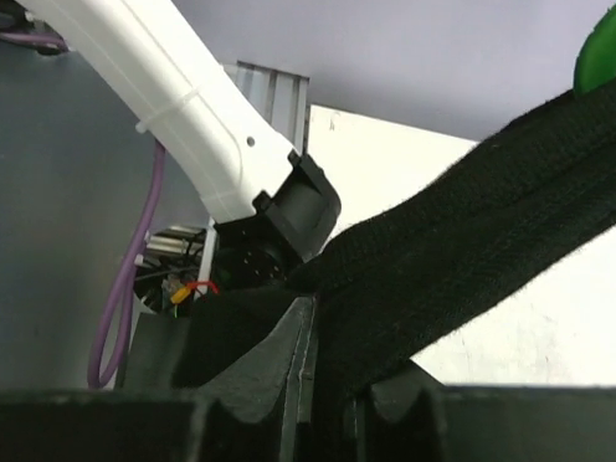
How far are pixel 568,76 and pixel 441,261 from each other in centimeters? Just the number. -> 59.9
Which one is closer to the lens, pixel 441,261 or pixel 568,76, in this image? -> pixel 441,261
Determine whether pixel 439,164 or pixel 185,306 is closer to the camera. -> pixel 185,306
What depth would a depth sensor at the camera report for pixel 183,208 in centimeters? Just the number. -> 49.3
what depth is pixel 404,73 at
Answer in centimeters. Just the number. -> 60.9
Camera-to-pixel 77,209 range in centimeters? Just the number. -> 46.9
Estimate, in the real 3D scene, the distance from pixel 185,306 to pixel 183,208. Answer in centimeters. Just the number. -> 11.0
